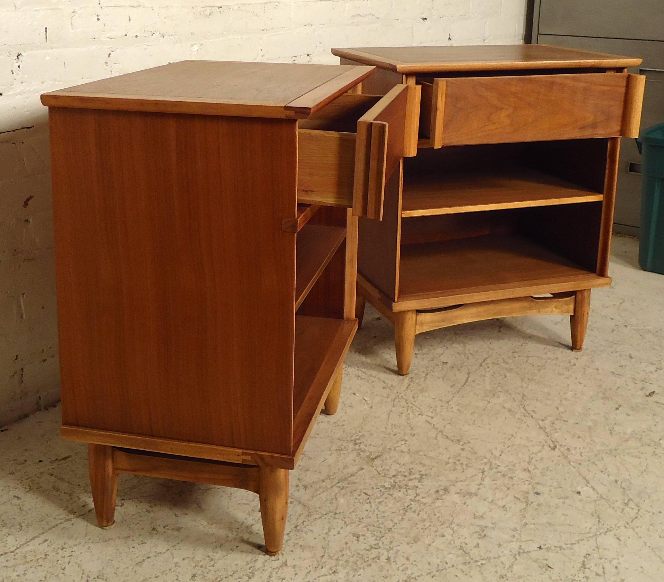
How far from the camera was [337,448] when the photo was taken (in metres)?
1.70

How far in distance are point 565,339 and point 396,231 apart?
748 mm

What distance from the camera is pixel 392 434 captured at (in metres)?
1.75

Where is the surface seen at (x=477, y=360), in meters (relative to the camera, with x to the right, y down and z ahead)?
(0.42, 0.20, 2.13)

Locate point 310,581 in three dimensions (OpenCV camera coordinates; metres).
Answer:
(-0.04, 0.51, 1.28)

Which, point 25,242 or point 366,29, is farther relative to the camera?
point 366,29

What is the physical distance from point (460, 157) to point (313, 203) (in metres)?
1.26

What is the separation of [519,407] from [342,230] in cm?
65

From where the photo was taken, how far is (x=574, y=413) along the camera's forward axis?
1.85 meters

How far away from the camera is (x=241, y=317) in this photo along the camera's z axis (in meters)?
1.22

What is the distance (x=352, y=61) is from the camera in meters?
2.00

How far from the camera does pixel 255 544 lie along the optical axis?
138 centimetres

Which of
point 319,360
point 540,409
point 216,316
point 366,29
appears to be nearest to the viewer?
point 216,316

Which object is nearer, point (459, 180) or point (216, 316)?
point (216, 316)

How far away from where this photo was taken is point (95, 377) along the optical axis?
1.29 meters

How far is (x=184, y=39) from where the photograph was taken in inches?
77.8

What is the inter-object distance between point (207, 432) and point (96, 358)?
0.23 m

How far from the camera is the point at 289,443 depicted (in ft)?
4.10

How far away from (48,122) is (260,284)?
453mm

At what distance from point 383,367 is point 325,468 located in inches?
21.0

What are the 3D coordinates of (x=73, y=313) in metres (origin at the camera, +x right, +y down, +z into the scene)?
(-0.45, 0.04, 1.27)

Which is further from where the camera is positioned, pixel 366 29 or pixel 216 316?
pixel 366 29

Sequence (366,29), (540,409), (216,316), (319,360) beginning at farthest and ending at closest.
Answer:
(366,29) > (540,409) > (319,360) > (216,316)
